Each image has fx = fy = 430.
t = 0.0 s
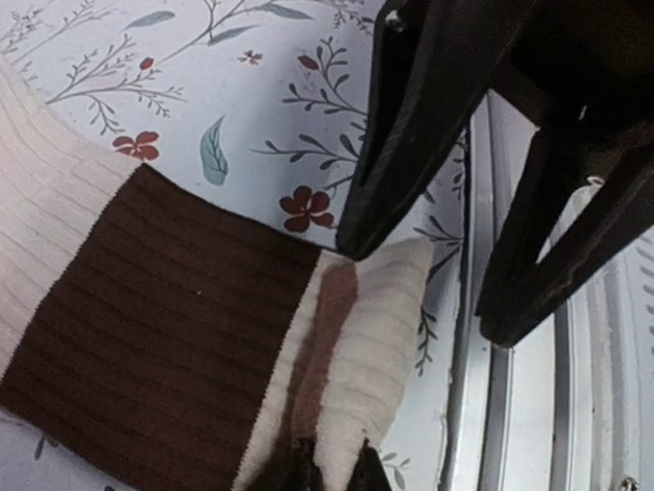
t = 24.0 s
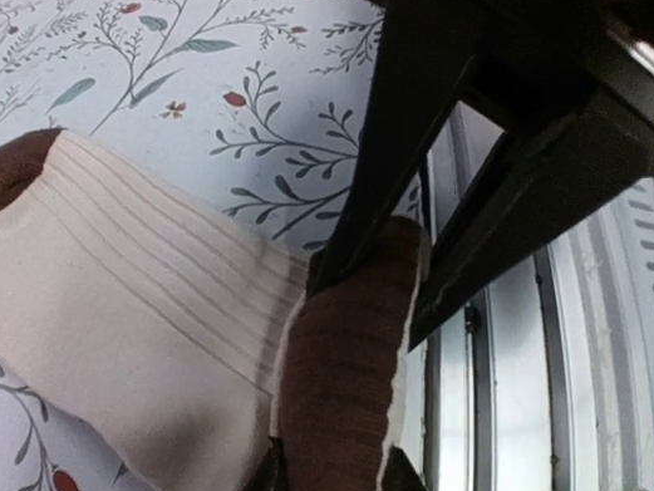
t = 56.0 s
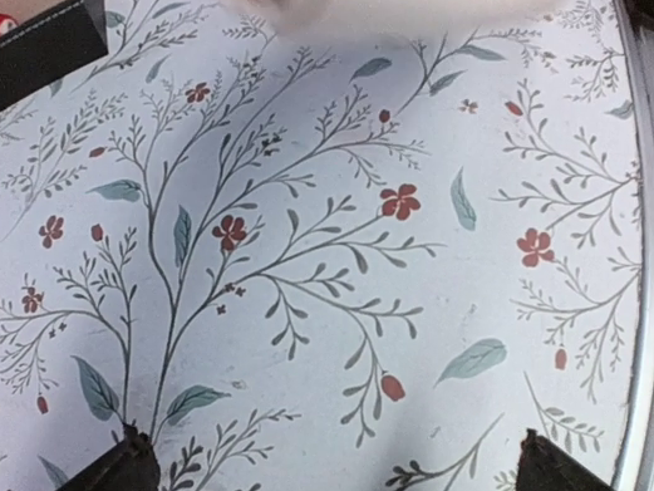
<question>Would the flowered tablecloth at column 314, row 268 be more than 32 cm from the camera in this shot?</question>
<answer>No.</answer>
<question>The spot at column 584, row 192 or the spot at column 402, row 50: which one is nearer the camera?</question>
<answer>The spot at column 584, row 192.</answer>
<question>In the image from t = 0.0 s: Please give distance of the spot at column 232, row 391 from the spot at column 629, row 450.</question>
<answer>14.6 cm.</answer>
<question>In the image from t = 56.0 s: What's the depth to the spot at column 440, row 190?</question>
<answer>18.3 cm.</answer>
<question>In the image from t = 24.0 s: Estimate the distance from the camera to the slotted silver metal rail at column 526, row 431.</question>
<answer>11.5 cm.</answer>
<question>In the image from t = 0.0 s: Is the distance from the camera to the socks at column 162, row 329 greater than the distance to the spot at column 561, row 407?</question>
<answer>No.</answer>
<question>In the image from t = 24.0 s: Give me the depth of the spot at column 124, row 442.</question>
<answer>10.0 cm.</answer>
